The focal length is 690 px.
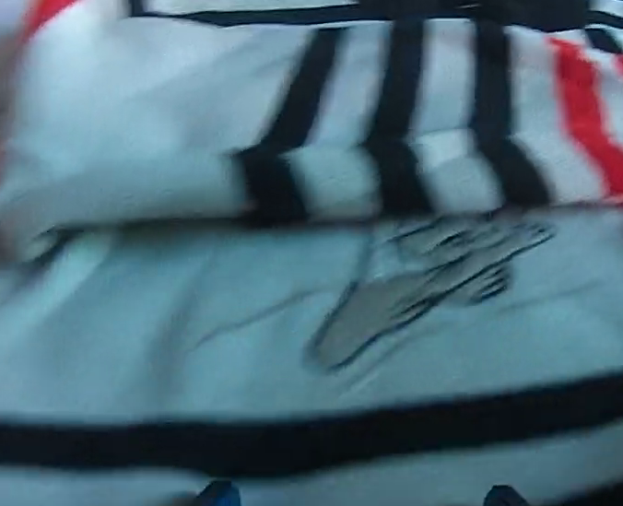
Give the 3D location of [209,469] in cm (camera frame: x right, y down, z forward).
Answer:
(-2.5, 5.1, 15.6)

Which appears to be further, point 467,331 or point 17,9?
point 17,9

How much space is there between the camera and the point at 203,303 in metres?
0.20

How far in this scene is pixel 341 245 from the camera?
21.5 cm

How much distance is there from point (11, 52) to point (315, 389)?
27.4cm

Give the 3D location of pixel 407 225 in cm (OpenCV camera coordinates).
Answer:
(3.1, -0.9, 22.3)

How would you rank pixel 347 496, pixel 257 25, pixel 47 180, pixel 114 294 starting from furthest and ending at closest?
1. pixel 257 25
2. pixel 47 180
3. pixel 114 294
4. pixel 347 496

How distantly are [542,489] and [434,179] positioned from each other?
0.10 metres

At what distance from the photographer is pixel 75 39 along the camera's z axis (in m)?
0.29

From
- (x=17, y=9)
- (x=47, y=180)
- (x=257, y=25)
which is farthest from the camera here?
(x=17, y=9)

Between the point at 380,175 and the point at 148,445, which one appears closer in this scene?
the point at 148,445

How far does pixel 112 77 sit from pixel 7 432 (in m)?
0.17

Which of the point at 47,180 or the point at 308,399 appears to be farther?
the point at 47,180

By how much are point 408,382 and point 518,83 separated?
6.17 inches

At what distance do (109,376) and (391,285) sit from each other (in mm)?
86

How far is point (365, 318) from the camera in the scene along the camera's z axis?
0.634 ft

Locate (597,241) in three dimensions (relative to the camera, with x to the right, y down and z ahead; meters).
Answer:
(0.096, -0.005, 0.217)

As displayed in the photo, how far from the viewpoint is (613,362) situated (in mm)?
179

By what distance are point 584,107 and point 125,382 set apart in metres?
0.21

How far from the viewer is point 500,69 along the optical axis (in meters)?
0.28

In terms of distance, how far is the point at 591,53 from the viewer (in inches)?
11.93

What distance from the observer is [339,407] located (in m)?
0.17

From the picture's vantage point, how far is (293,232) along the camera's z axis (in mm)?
220
